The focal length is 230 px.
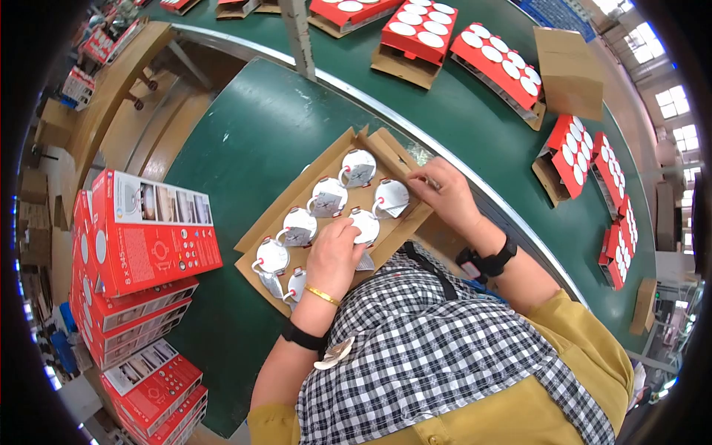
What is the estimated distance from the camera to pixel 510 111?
579 millimetres

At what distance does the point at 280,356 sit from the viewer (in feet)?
0.831

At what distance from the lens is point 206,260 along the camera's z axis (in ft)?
1.305

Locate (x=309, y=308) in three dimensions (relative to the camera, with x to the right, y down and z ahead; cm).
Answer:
(-7.5, 11.7, 29.2)

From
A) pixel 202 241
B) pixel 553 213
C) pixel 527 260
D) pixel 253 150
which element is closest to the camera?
pixel 527 260

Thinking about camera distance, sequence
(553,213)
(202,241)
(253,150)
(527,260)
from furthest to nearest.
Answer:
(553,213), (253,150), (202,241), (527,260)

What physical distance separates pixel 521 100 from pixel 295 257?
75.5 cm

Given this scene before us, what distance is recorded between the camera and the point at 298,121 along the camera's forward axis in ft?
1.600

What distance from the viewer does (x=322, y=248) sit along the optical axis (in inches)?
12.74

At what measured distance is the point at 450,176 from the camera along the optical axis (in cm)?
30.2

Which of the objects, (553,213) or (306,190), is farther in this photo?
(553,213)

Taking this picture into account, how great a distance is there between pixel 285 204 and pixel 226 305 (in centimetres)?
36.0

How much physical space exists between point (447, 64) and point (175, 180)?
0.883m

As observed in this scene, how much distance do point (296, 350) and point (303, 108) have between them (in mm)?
503

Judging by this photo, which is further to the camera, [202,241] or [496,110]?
[496,110]

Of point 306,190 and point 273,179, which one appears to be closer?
point 306,190

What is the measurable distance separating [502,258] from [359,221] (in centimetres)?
24.6

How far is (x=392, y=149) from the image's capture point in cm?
49.4

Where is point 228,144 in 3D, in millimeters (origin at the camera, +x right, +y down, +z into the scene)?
(-341, -197, 473)

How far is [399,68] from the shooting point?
53.8 centimetres

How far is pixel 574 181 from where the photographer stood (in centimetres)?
49.5

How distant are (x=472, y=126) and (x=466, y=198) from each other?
0.401 metres

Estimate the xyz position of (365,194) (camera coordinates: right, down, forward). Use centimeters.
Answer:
(0.4, -5.4, 41.9)
